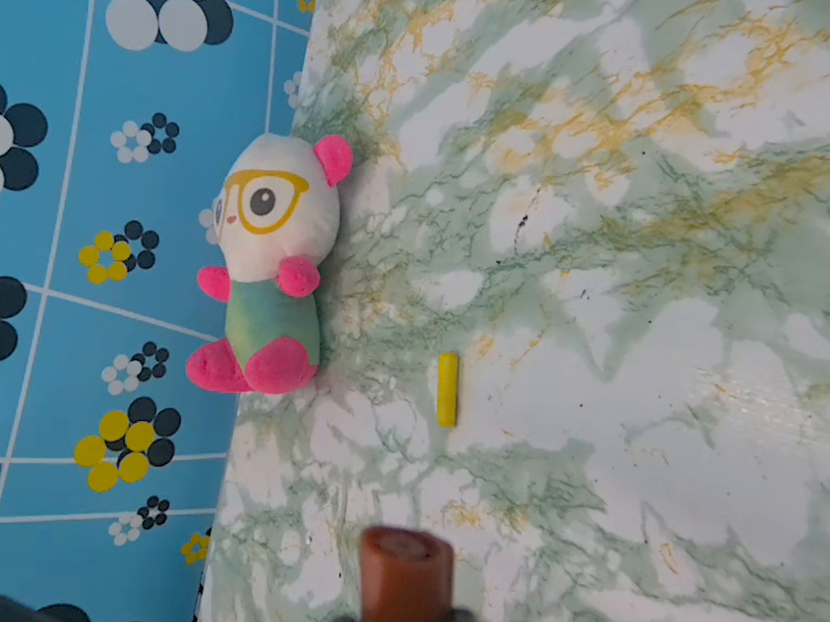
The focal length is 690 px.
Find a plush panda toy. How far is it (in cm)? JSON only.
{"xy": [280, 200], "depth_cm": 51.3}
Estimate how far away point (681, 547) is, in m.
0.295
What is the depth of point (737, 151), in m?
0.302
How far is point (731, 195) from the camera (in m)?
0.302
